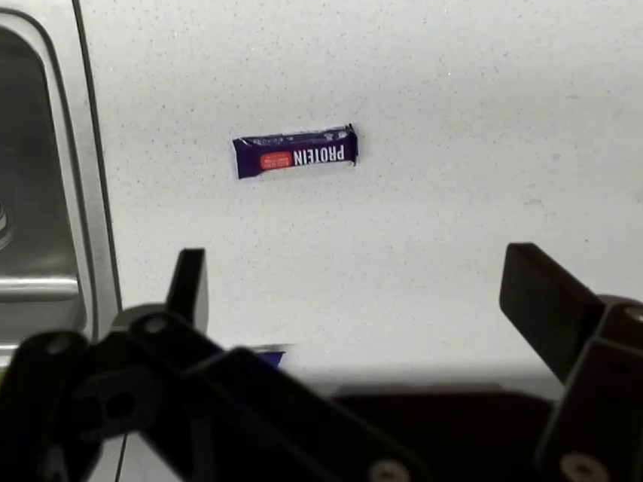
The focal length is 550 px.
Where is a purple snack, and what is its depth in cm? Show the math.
Position in the image: (278, 151)
Edge pixels: (236, 158), (357, 142)
Span in the image = √((357 − 236)² + (158 − 142)²) = 122 px
Physical span ≈ 13.8 cm
Distance from the camera = focal length × physical span ÷ span in the image = 550 × 13.8 ÷ 122 = 62.2 cm
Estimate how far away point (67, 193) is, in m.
0.648
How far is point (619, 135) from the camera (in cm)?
64.6
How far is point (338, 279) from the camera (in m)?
0.717
